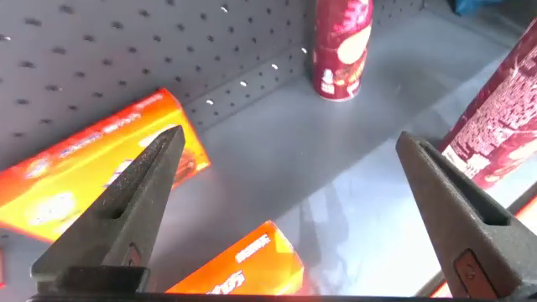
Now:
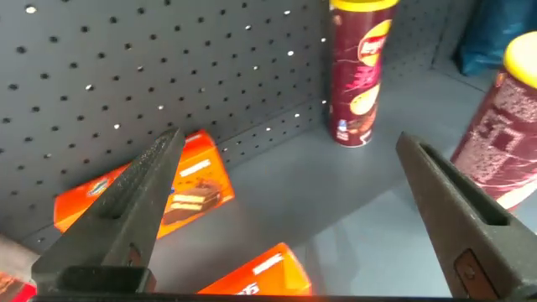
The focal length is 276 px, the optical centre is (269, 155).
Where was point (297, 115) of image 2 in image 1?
[275, 66]
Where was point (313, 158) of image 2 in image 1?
[296, 116]
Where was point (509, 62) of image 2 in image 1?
out of view
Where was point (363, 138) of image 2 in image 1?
[351, 90]
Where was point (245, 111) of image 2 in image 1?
[215, 64]
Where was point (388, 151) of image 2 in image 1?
[377, 103]
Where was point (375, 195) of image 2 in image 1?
[365, 153]
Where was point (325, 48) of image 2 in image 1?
out of view
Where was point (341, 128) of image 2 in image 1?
[326, 79]
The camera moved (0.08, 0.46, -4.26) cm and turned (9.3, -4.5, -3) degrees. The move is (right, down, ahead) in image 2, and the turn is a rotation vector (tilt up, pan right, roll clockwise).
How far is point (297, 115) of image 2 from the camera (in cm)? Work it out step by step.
Match in image 1: (275, 66)
Lens distortion: small
With the camera's turn undone = (275, 66) rotated by (-9.3, 4.5, 3) degrees = (300, 114)
Disparity in x = 300 - 297 = 3 px, too small to triangulate
Depth ≈ 41.1 cm
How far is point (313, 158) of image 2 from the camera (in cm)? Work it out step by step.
Match in image 1: (296, 116)
Lens distortion: small
With the camera's turn undone = (296, 116) rotated by (-9.3, 4.5, 3) degrees = (319, 163)
Disparity in x = 319 - 313 = 6 px, too small to triangulate
Depth ≈ 40.4 cm
